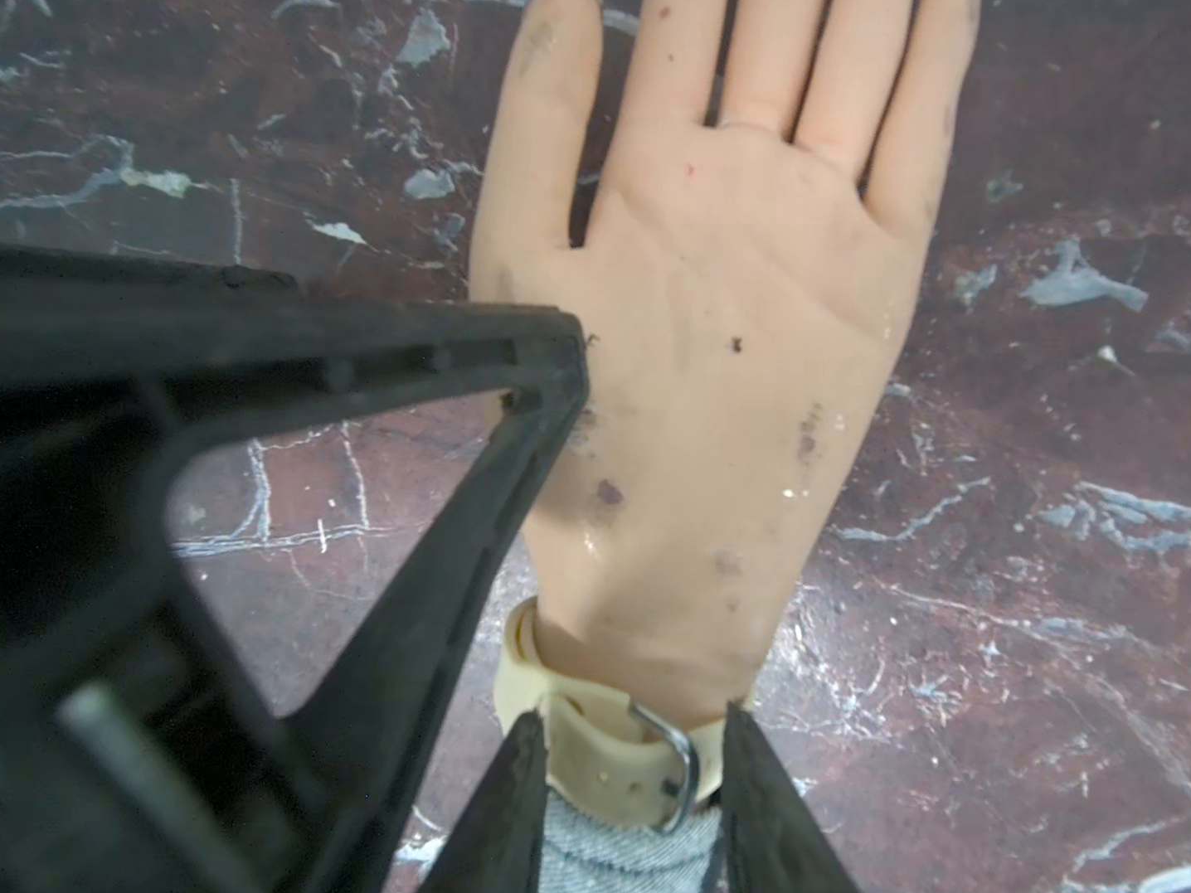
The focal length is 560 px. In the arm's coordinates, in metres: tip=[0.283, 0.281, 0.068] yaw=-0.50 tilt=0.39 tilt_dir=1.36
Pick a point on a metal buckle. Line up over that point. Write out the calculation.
Metal buckle: at (684, 793)
Spot straight below the gripper: (658, 601)
Error right in the picture ≈ 0.009 m
Error up in the picture ≈ -0.014 m
Picture right, in the arm's axes = (cos(yaw), sin(yaw)) = (cos(-0.50), sin(-0.50)) = (0.878, -0.479)
Picture up, in the arm's axes = (-sin(yaw), cos(yaw)) = (0.479, 0.878)
Move = error right × picture right + error up × picture up = 0.009 × (0.878, -0.479) + (-0.014) × (0.479, 0.878) = (0.001, -0.017) m
Target = tip + move = (0.283, 0.281) + (0.001, -0.017) = (0.284, 0.264) m
Length of the move = √(0.001² + (-0.017)²) = 0.017 m
Lined up already (within 0.02 m)? 0.017 < 0.02, so yes
